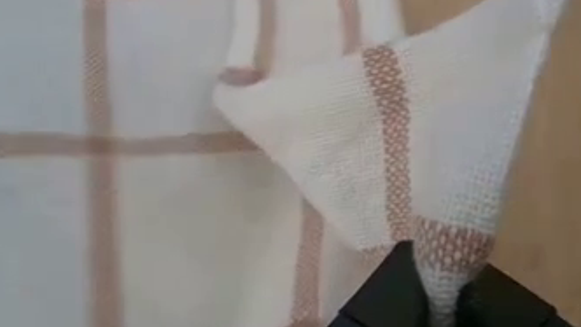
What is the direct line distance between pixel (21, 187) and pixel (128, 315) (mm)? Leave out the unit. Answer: 50
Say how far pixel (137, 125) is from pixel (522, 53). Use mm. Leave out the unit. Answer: 112
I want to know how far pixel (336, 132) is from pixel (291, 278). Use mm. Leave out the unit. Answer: 40
